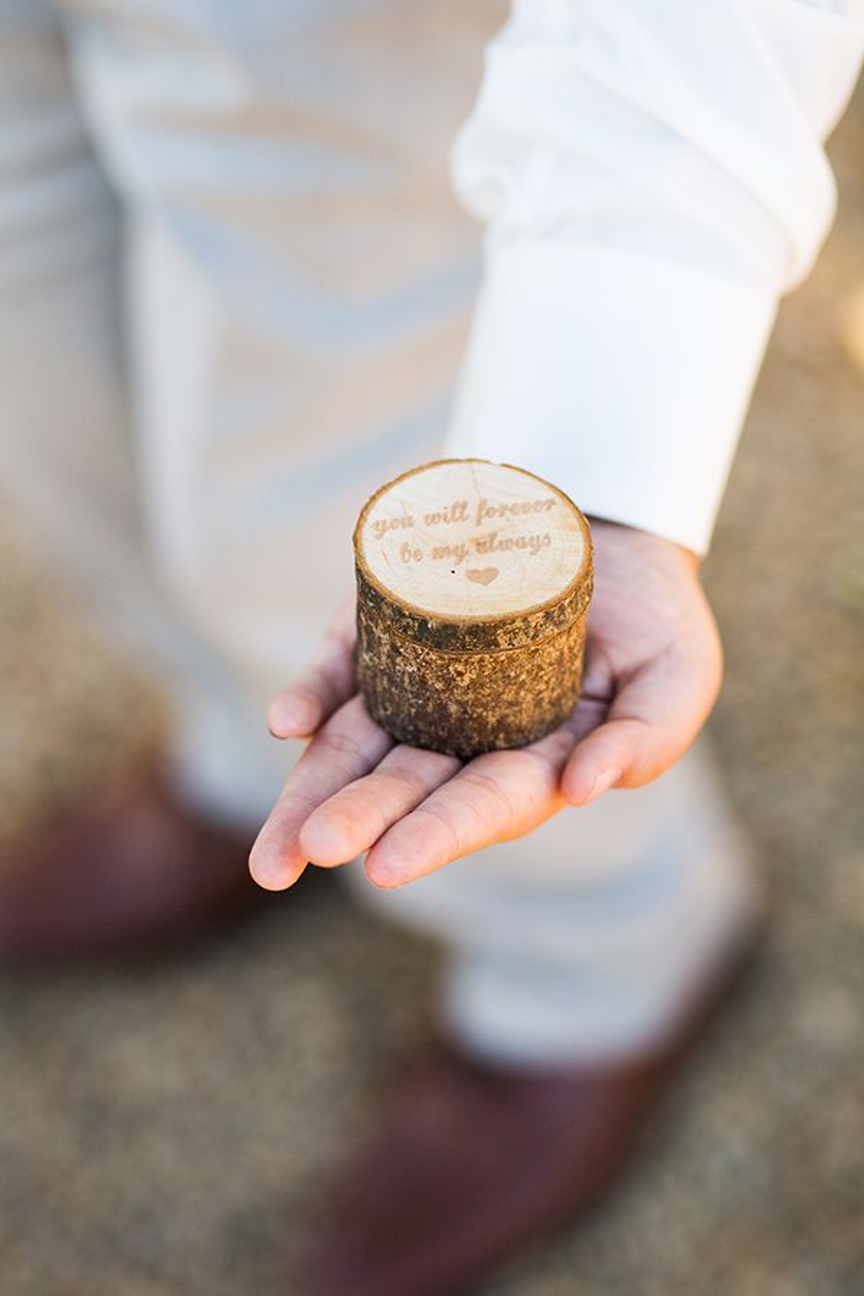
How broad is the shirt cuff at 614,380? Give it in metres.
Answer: 0.077
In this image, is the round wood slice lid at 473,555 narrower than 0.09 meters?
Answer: yes
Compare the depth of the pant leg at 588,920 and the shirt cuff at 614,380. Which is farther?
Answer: pant leg
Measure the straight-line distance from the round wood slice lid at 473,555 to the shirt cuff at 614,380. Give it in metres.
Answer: 0.071
